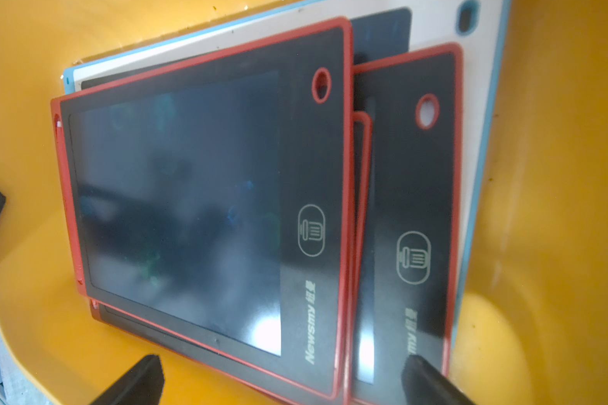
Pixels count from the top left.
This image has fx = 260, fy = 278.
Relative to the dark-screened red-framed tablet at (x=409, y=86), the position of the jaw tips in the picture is lower.
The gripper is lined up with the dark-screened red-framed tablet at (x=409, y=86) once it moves 1.7 inches to the right and 3.4 inches up.
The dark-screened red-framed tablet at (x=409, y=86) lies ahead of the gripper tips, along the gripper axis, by 1.7 inches.
